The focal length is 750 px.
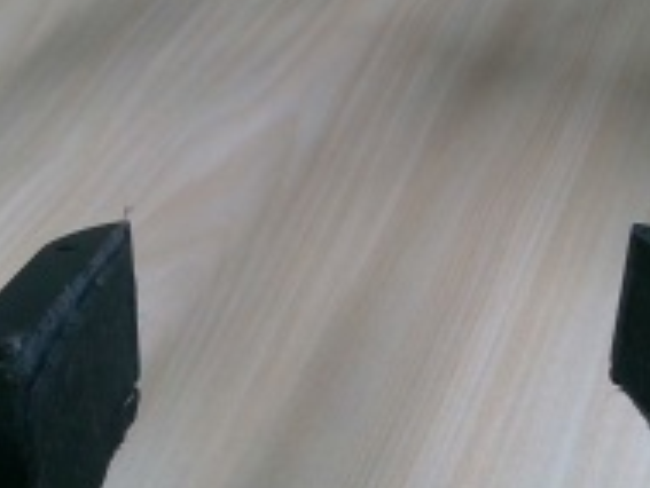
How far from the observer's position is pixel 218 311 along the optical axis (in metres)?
0.236

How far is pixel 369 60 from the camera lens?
0.299 metres

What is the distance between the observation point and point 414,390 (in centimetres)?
22.6

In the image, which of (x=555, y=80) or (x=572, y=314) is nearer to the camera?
(x=572, y=314)

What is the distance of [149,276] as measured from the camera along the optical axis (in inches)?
9.51

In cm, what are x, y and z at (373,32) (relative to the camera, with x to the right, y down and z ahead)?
(2.0, -8.8, 30.8)

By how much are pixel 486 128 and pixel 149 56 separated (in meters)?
0.135

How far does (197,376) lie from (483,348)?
88 mm

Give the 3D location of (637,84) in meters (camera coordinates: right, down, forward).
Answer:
(0.126, -0.064, 0.300)

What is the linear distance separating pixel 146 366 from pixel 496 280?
0.379ft

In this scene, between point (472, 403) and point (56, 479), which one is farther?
point (472, 403)

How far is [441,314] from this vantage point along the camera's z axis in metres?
0.240

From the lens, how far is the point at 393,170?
27.0cm

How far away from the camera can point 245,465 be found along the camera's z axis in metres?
0.211

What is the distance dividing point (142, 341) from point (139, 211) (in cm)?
4.9

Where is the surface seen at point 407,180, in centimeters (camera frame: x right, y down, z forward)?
(2.9, -2.3, 26.8)

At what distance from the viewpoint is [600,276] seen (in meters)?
0.251

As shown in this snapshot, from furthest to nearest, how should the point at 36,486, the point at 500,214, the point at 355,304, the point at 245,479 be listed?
1. the point at 500,214
2. the point at 355,304
3. the point at 245,479
4. the point at 36,486

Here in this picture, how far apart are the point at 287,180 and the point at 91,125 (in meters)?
0.077

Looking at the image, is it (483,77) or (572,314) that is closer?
(572,314)

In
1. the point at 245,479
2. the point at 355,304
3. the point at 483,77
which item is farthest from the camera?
the point at 483,77

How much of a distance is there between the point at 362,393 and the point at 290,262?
0.050 meters

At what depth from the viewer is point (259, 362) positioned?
0.748 feet
